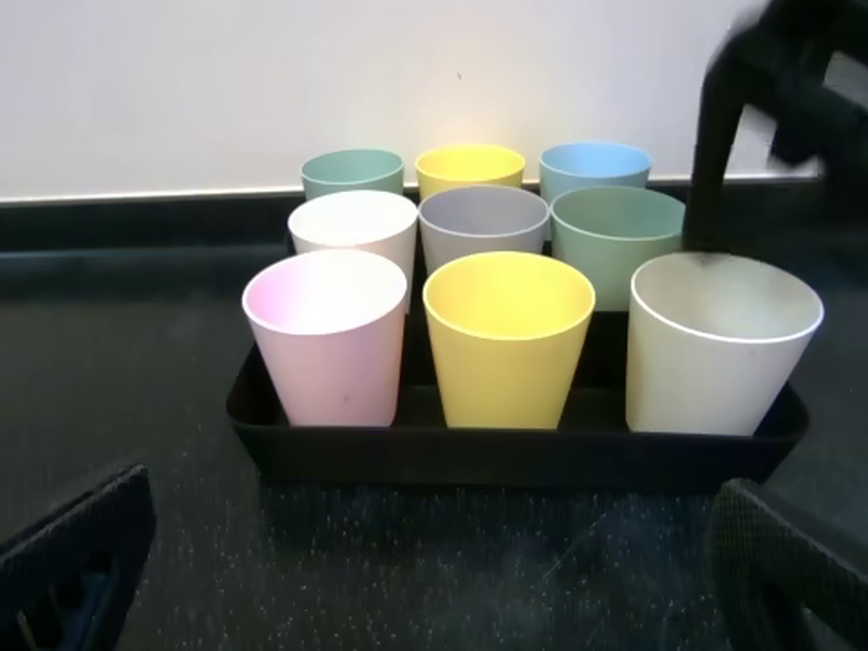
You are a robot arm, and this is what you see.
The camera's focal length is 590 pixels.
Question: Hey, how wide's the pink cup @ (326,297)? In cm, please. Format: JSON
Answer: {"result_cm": 6.2}

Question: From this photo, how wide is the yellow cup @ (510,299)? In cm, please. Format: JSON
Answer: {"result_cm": 6.2}

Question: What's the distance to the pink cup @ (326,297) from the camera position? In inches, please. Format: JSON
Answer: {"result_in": 11.2}

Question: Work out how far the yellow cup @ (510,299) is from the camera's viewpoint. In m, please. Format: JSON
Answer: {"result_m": 0.286}

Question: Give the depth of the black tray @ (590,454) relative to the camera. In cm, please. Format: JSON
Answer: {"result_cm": 25.5}

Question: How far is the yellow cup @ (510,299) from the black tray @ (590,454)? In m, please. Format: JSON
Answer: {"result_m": 0.081}

